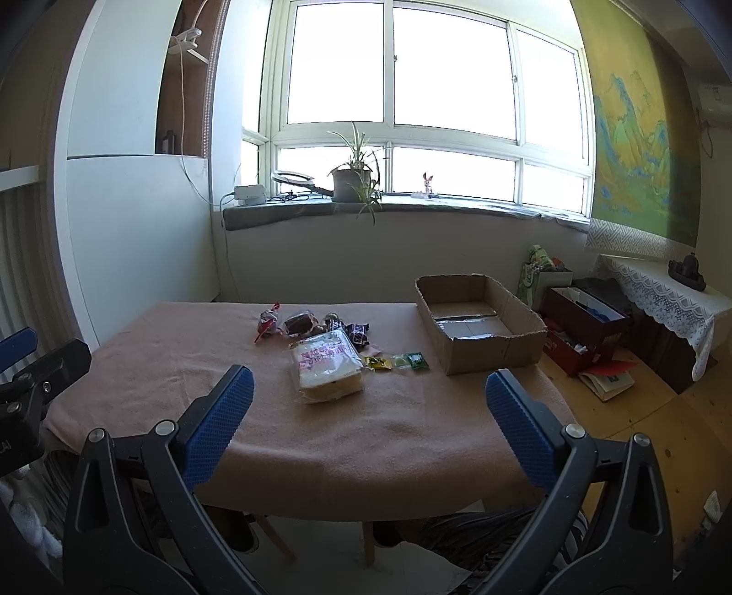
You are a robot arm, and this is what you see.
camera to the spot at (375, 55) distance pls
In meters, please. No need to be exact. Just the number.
1.32
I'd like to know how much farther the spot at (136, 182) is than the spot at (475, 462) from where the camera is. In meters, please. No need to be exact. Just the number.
0.24
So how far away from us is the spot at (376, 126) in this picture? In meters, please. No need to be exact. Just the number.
1.48
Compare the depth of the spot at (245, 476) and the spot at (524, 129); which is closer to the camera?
spot at (245, 476)
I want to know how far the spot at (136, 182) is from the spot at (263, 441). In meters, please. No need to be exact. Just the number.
0.65
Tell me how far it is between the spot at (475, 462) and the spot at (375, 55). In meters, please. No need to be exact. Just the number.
1.97
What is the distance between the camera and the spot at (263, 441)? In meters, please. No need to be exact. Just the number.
0.26
